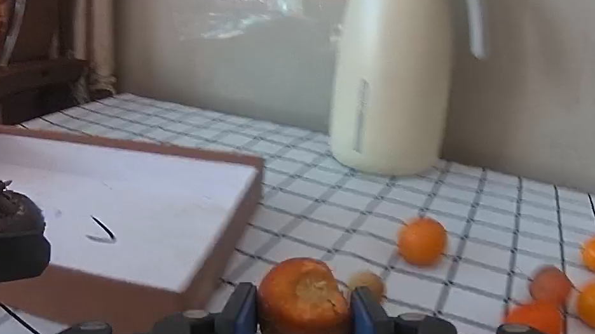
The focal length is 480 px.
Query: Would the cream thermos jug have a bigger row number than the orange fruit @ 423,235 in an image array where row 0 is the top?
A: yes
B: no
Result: B
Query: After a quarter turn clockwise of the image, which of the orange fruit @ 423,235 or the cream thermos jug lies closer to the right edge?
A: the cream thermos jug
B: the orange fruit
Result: A
